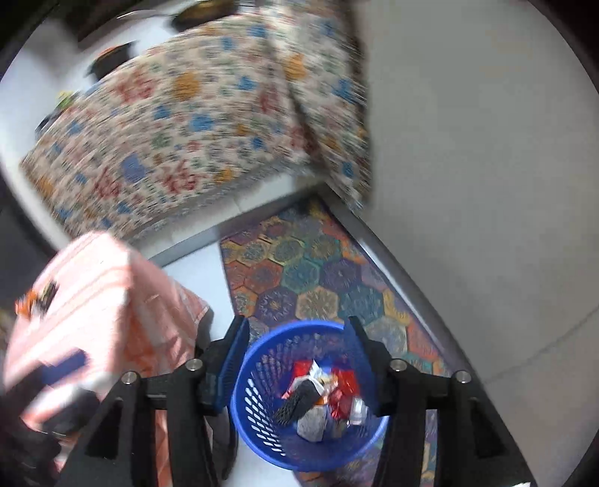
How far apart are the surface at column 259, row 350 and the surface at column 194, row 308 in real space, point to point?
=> Just about 32.7 centimeters.
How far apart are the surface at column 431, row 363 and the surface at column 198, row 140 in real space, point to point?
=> Just about 92.3 centimeters.
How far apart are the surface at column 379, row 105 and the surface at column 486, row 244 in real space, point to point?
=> Just about 31.4 centimeters.
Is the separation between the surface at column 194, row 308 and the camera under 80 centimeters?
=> Yes.
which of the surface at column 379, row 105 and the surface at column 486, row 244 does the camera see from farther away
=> I think the surface at column 379, row 105.
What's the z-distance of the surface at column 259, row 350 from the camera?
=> Around 37.7 centimeters.
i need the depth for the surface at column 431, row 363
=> The depth is 48.5 centimeters.
